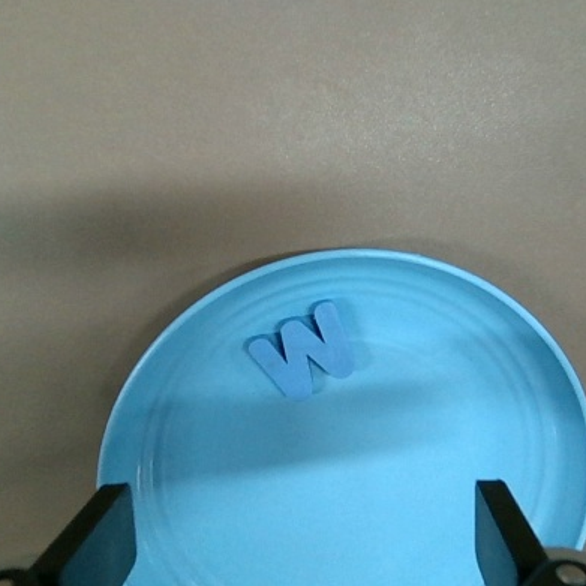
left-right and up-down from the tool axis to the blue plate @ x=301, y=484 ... left: 0.6 centimeters, then down: 3.7 centimeters
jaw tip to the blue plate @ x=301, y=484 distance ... 8.7 centimeters
